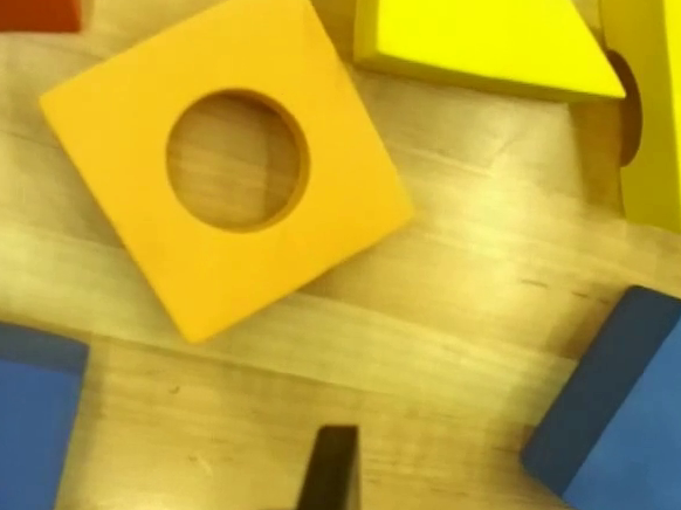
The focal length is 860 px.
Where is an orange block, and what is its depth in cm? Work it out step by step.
Position in the image: (253, 49)
Edge pixels: (163, 32), (297, 287)
Apparent size = √((297 − 163)² + (287 − 32)²) = 288 px
Actual size ≈ 7.4 cm
Depth = focal length × actual size ÷ apparent size = 860 × 7.4 ÷ 288 = 22.1 cm
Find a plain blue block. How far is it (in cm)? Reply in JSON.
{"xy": [679, 435], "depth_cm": 28.1}
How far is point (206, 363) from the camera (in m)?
0.27
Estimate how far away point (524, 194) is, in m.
0.29
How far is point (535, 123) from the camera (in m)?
0.28
